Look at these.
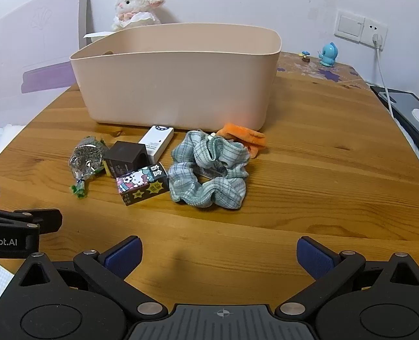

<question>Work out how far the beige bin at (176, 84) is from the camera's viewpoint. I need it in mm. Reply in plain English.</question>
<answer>The beige bin at (176, 84) appears at a camera distance of 272 mm.</answer>
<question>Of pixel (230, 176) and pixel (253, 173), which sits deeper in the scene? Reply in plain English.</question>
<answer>Of pixel (230, 176) and pixel (253, 173), the one farther from the camera is pixel (253, 173).</answer>
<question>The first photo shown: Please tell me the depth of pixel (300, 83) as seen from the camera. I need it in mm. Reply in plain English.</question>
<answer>From where the picture was taken, pixel (300, 83) is about 472 mm away.</answer>
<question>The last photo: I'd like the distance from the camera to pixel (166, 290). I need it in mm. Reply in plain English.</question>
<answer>From where the picture was taken, pixel (166, 290) is about 178 mm away.</answer>
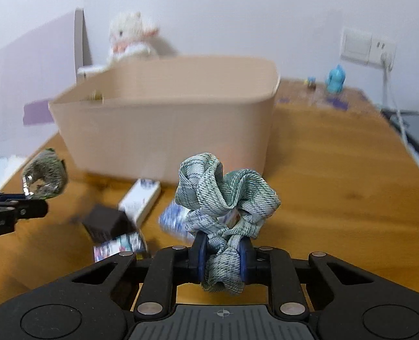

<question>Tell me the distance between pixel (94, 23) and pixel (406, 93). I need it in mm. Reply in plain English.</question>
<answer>Straight-line distance, pixel (94, 23) to pixel (406, 93): 1022 mm.</answer>
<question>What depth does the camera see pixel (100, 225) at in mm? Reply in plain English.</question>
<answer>Pixel (100, 225) lies at roughly 215 mm from the camera.</answer>
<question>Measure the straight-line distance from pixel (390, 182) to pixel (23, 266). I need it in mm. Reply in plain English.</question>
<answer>Taking depth into account, pixel (390, 182) and pixel (23, 266) are 493 mm apart.</answer>
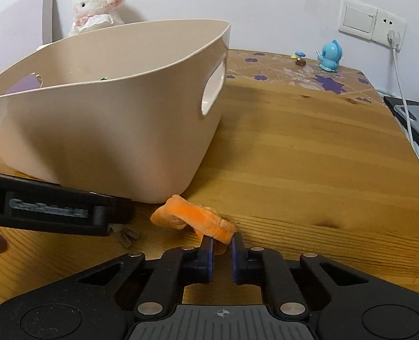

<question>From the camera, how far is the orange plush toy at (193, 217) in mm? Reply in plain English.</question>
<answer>The distance from the camera to the orange plush toy at (193, 217) is 135 mm.</answer>
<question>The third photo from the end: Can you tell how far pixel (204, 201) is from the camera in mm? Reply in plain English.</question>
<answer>Pixel (204, 201) lies at roughly 213 mm from the camera.</answer>
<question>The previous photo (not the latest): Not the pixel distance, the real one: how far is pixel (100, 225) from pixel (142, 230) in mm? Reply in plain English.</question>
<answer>Going straight from pixel (100, 225) to pixel (142, 230) covers 48 mm.</answer>
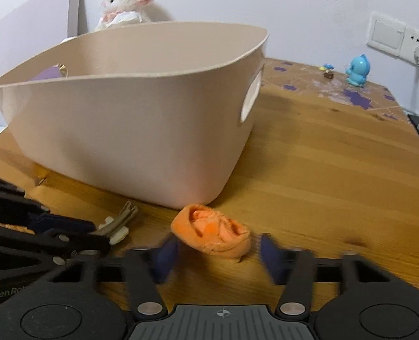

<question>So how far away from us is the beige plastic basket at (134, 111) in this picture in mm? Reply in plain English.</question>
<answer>The beige plastic basket at (134, 111) sits 123 mm from the camera.</answer>
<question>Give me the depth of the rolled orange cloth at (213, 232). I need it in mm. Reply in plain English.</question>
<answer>The estimated depth of the rolled orange cloth at (213, 232) from the camera is 137 mm.</answer>
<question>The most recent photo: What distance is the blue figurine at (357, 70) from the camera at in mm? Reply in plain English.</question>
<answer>The distance from the camera to the blue figurine at (357, 70) comes out to 405 mm.</answer>
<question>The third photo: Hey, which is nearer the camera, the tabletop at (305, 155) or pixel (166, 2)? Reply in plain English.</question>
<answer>Of the tabletop at (305, 155) and pixel (166, 2), the camera is closer to the tabletop at (305, 155).</answer>
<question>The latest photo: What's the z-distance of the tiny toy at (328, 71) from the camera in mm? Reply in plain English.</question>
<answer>Along the camera's viewing axis, the tiny toy at (328, 71) is 444 mm out.</answer>
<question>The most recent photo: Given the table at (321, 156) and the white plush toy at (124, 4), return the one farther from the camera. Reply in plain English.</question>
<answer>Of the table at (321, 156) and the white plush toy at (124, 4), the more remote from the camera is the white plush toy.</answer>
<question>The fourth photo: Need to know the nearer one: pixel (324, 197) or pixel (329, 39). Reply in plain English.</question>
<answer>Weighing pixel (324, 197) against pixel (329, 39) for camera distance, the nearer is pixel (324, 197).</answer>
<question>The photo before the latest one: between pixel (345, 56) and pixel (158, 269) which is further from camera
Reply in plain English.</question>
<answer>Of pixel (345, 56) and pixel (158, 269), the more remote from the camera is pixel (345, 56).</answer>
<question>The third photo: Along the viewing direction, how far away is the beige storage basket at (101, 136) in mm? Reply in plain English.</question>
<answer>The beige storage basket at (101, 136) appears at a camera distance of 140 mm.</answer>
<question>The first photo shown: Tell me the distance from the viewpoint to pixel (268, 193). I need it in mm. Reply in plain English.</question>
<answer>The depth of pixel (268, 193) is 250 mm.</answer>
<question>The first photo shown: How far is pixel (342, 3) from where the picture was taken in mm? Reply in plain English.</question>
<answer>The range from the camera to pixel (342, 3) is 499 mm.</answer>
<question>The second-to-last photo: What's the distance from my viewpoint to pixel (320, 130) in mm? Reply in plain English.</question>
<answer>Pixel (320, 130) has a depth from the camera of 281 mm.</answer>
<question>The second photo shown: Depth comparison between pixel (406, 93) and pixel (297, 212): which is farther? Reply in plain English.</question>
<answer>Between pixel (406, 93) and pixel (297, 212), the object deeper in the scene is pixel (406, 93).</answer>
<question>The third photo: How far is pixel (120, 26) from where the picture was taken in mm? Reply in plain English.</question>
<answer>Judging by eye, pixel (120, 26) is 278 mm from the camera.</answer>
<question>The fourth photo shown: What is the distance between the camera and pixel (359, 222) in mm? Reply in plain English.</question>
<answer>Pixel (359, 222) is at a depth of 180 mm.</answer>
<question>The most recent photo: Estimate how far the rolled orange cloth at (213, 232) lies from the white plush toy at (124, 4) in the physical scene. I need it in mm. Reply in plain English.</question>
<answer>Straight-line distance, the white plush toy at (124, 4) to the rolled orange cloth at (213, 232): 557 mm.</answer>
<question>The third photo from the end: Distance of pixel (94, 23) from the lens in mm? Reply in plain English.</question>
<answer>Pixel (94, 23) sits 627 mm from the camera.</answer>
